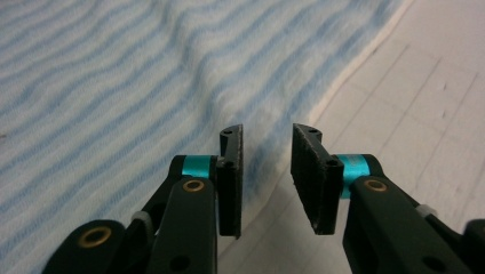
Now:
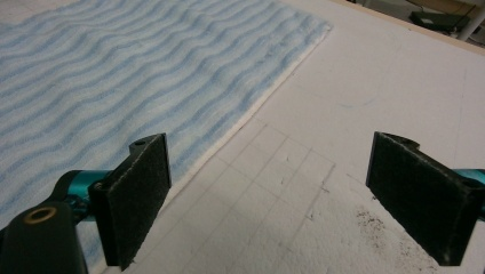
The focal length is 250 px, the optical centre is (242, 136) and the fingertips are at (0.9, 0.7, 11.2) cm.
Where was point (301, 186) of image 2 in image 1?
[472, 120]
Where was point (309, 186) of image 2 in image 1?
[484, 121]
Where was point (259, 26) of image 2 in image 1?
out of view
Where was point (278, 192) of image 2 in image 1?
[442, 127]
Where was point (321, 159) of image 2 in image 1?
out of view
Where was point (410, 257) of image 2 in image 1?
out of view
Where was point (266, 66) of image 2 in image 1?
out of view
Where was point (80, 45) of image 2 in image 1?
out of view
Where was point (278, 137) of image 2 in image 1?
[427, 60]
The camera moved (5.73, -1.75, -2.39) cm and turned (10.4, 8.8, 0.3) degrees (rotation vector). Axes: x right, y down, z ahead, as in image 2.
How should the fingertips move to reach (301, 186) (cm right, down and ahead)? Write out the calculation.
In image 1: (472, 120)
Lens distortion: small
Corrected for the turn = (472, 120) rotated by (-10.4, -8.8, -0.3) degrees = (410, 164)
Parallax in x = 410 - 301 = 109 px
Pixels from centre = 410 - 242 = 168 px
Depth = (focal length · move right - pixels from centre · move ahead) / parallax = (250 · 5.73 - 168 · (-2.39)) / 109 = (1432.5 - (-401.52)) / 109 = 1834.02 / 109 = 16.8 cm
Right of the camera = (x - centre x) · depth / focal length = (301 - 242) · 16.8 / 250 = 4.0 cm
Down from the camera = (y - centre y) · depth / focal length = (186 - 136) · 16.8 / 250 = 3.4 cm
Offset = (right, down, depth) - fingertips = (4.0, 3.4, 16.8) - (0.9, 0.7, 11.2) = (3.1, 2.7, 5.6) cm
Is that point where the fingertips would close? no
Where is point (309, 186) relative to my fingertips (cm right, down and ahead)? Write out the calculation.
In image 1: (484, 121)
Lens distortion: small
Corrected for the turn = (484, 121) rotated by (-10.4, -8.8, -0.3) degrees = (420, 165)
Parallax in x = 420 - 309 = 111 px
Pixels from centre = 420 - 242 = 178 px
Depth = (focal length · move right - pixels from centre · move ahead) / parallax = (250 · 5.73 - 178 · (-2.39)) / 111 = (1432.5 - (-425.42)) / 111 = 1857.92 / 111 = 16.7 cm
Right of the camera = (x - centre x) · depth / focal length = (309 - 242) · 16.7 / 250 = 4.5 cm
Down from the camera = (y - centre y) · depth / focal length = (186 - 136) · 16.7 / 250 = 3.3 cm
Offset = (right, down, depth) - fingertips = (4.5, 3.3, 16.7) - (0.9, 0.7, 11.2) = (3.6, 2.6, 5.5) cm
Is that point where the fingertips would close? no
